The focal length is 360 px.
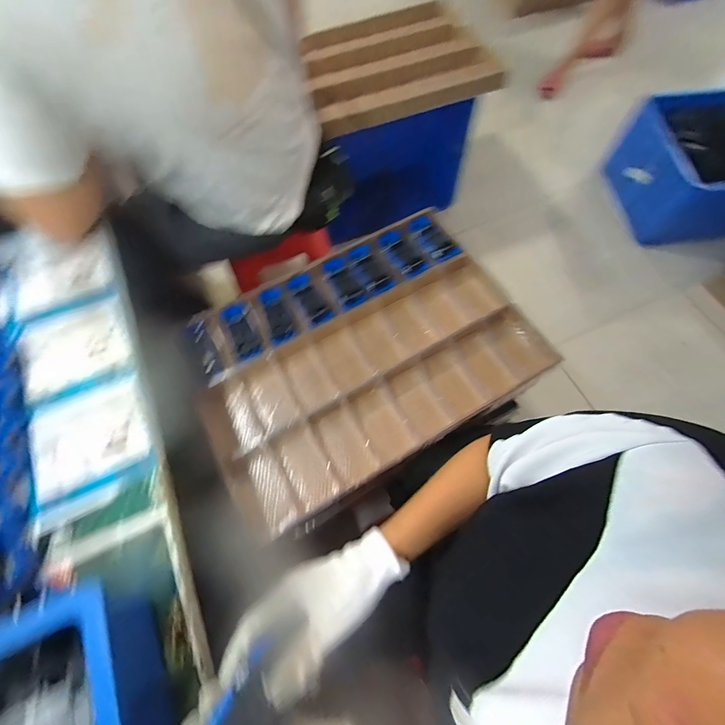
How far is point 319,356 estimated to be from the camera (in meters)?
0.73

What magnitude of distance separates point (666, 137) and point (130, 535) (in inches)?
77.94

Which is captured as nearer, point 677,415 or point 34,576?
point 34,576

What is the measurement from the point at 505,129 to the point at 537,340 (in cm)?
122.2

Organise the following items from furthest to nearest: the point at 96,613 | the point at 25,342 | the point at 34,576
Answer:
the point at 25,342
the point at 34,576
the point at 96,613

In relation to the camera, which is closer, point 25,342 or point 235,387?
point 25,342

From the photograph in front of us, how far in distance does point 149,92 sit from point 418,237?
1.746ft

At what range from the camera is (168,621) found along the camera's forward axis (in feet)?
1.28

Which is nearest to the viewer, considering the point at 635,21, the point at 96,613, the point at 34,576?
the point at 96,613

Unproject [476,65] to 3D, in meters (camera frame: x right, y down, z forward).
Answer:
(0.323, -0.845, 1.009)

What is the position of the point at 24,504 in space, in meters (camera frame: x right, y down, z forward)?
(-0.400, 0.168, 0.420)

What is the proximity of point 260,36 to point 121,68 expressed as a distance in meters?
0.22

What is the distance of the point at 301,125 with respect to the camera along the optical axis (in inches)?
29.22

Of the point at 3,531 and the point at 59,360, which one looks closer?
the point at 3,531

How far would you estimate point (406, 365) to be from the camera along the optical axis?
705mm

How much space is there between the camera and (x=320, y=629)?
0.29 metres

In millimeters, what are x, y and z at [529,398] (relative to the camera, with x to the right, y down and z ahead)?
(652, 140, 1383)

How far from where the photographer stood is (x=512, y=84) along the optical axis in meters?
1.38

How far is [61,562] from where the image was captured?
0.40m

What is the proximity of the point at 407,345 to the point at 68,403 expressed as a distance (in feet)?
1.85

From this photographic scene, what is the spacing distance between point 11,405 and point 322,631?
471 mm

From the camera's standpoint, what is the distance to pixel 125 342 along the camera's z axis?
20.36 inches

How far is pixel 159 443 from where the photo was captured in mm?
464
